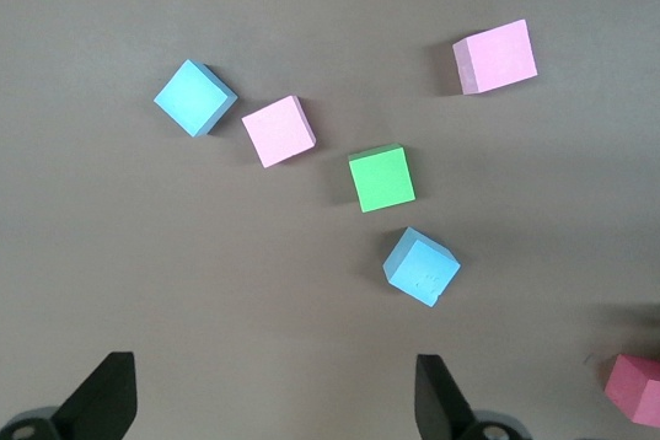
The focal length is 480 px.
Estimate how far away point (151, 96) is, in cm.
58.2
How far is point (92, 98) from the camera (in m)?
0.586
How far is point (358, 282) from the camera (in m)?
0.617
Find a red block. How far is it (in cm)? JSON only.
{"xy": [649, 392], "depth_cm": 56.2}
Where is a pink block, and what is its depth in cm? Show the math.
Pixel: (493, 58)
Endpoints: (487, 31), (503, 85)
Apparent size = √((503 - 487)² + (85 - 31)²) = 56 px
Real size ≈ 5.9 cm
Distance = focal length · real size / apparent size = 480 · 5.9 / 56 = 50.6 cm
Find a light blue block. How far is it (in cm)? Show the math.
Pixel: (196, 97)
Endpoints: (172, 76), (217, 118)
Apparent size = √((217 - 172)² + (118 - 76)²) = 62 px
Real size ≈ 6.5 cm
Distance = focal length · real size / apparent size = 480 · 6.5 / 62 = 50.3 cm
